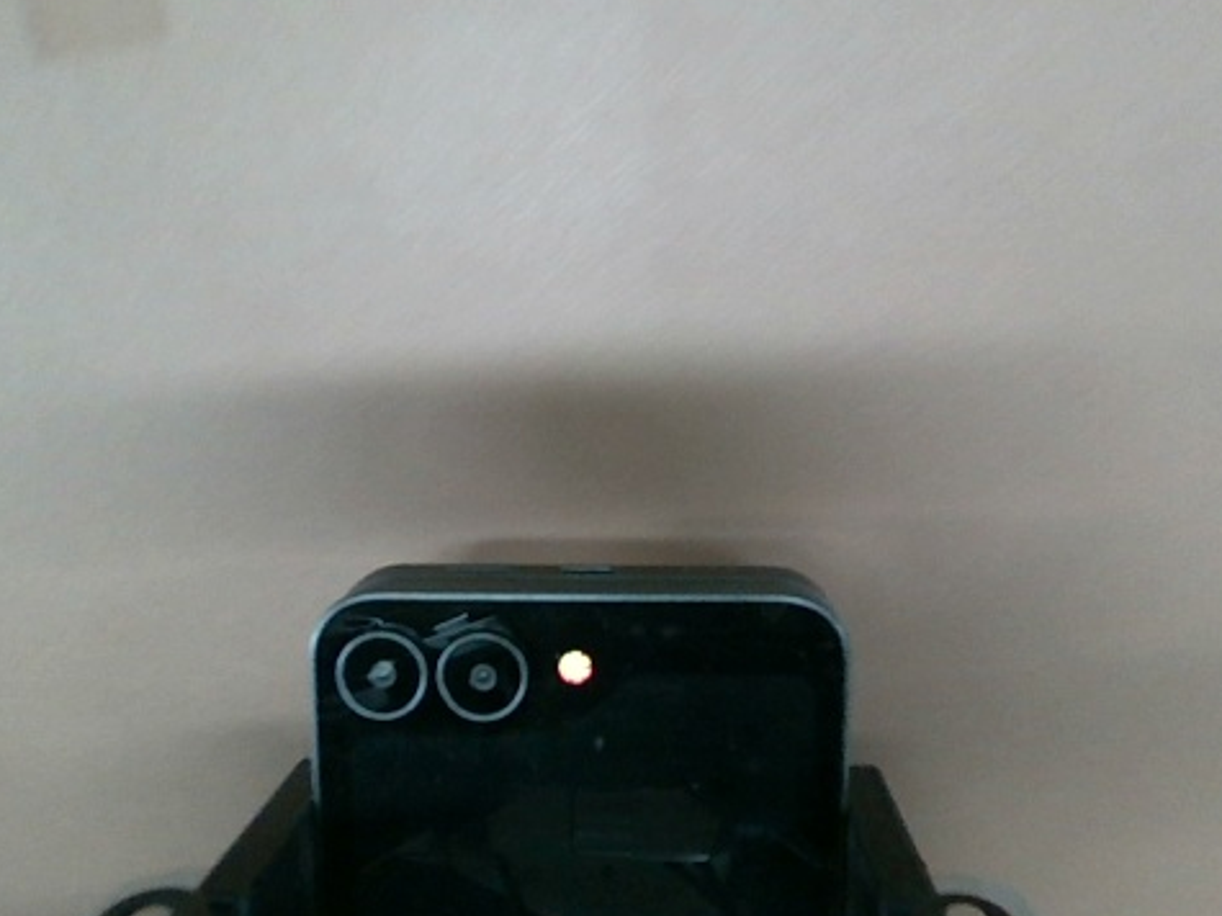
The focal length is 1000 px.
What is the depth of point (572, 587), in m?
0.131
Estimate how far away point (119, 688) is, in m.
0.180
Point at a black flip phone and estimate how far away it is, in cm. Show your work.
Pixel: (582, 765)
Opposite edges: (317, 797), (842, 797)
Size in the image = 842 − 317 = 525 px
True size ≈ 7.0 cm
Depth = focal length × true size / size in the image = 1000 × 7.0 / 525 = 13.3 cm
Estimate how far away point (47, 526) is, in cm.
17.5
